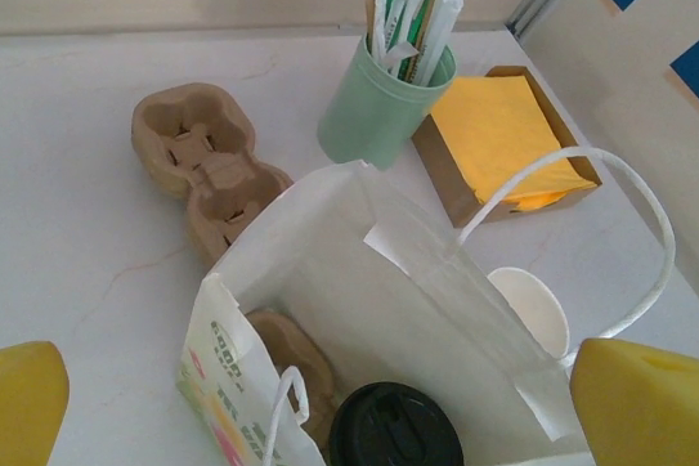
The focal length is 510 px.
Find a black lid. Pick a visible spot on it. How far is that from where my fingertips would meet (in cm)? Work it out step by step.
Where the fingertips would meet: pixel (318, 366), depth ≈ 9.4 cm
Black lid: pixel (390, 429), depth ≈ 32.1 cm
Ahead = object depth − fingertip depth = 32.1 − 9.4 = 22.7 cm
Right of the fingertips ≈ 5.0 cm
Down from the fingertips ≈ 12.5 cm
Distance = √(ahead² + right² + down²) = √(22.7² + 5.0² + 12.5²) = 26.4 cm
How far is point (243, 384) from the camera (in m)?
0.223
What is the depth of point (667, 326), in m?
0.627
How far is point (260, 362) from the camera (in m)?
0.212
